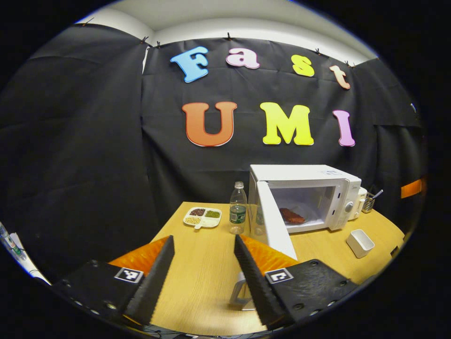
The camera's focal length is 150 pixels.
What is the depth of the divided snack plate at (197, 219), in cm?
64.1
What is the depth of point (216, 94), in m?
0.790
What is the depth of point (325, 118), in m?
0.732
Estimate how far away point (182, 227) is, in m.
0.566
